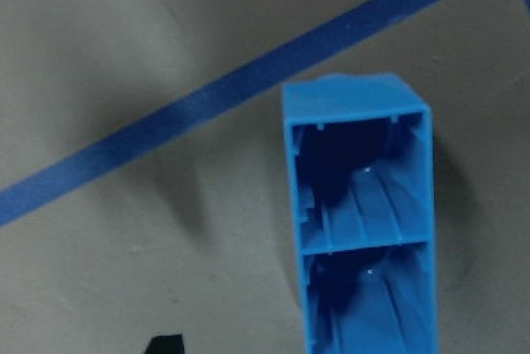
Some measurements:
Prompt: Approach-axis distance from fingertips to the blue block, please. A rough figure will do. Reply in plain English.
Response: 2 cm or so.

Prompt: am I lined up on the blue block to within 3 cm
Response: no

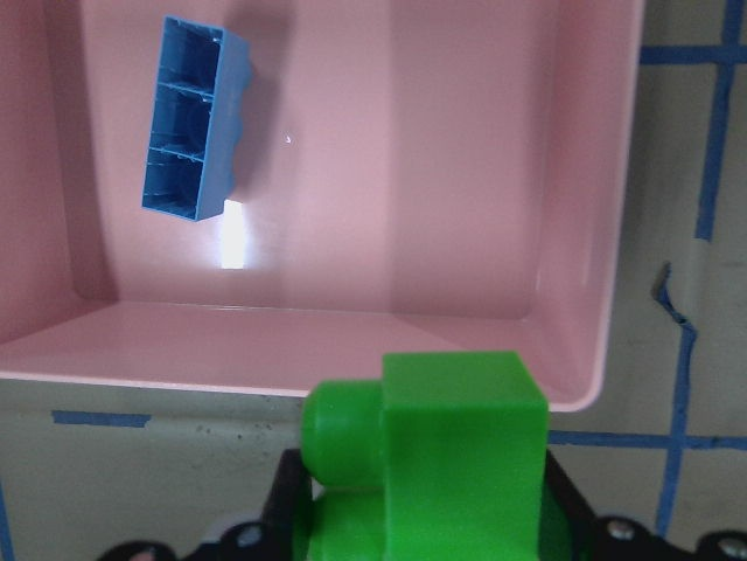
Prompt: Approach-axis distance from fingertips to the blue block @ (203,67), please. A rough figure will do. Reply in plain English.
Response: 15 cm or so.

